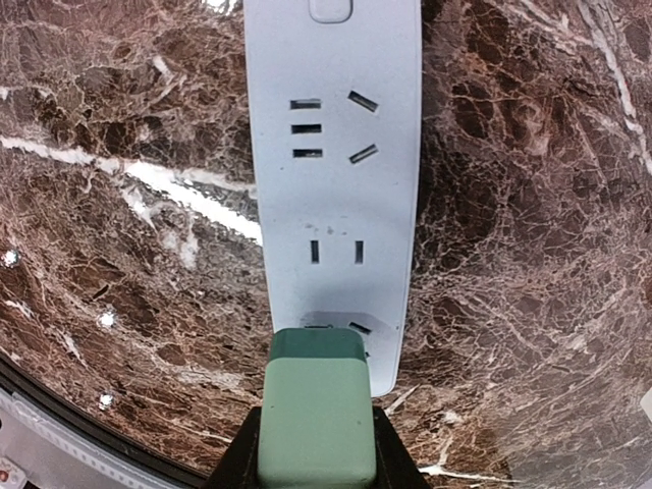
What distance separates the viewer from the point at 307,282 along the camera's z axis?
104 millimetres

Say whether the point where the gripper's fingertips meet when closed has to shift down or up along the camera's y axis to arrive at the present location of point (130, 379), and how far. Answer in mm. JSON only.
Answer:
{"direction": "down", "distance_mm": 30}

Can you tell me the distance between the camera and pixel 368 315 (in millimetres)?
108

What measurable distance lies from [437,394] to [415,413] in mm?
19

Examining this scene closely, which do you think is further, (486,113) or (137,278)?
(137,278)

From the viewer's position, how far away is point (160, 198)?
4.99 inches

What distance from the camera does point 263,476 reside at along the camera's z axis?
6.1 centimetres

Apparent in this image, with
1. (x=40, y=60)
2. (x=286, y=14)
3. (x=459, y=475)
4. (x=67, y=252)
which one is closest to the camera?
(x=286, y=14)

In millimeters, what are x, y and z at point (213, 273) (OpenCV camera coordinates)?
(-43, 12, 140)

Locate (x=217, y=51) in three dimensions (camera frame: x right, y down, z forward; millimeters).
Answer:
(-33, -64, 101)

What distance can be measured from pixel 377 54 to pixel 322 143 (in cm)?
2.6

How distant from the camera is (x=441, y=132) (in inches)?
4.23

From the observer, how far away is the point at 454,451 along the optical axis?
0.618 feet

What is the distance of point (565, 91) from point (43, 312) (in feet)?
0.930

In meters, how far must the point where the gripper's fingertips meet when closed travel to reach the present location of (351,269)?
0.047

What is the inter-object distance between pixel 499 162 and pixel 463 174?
0.58 inches

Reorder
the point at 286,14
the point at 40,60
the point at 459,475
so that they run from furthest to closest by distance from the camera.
the point at 459,475
the point at 40,60
the point at 286,14

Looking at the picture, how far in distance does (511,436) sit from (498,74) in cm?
21.1

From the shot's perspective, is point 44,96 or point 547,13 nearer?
point 547,13

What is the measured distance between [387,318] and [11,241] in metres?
0.200

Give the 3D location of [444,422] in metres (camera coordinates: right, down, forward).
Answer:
(0.073, 0.102, 0.174)

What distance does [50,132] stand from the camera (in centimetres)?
11.7

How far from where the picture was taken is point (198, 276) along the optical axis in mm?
142

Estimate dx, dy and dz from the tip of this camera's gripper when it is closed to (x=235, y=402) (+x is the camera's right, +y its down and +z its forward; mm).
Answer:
(-45, 36, 84)

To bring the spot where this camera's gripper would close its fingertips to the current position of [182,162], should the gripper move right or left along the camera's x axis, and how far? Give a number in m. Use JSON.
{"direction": "left", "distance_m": 0.049}

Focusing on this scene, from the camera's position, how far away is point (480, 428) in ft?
0.578

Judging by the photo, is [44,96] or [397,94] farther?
[44,96]
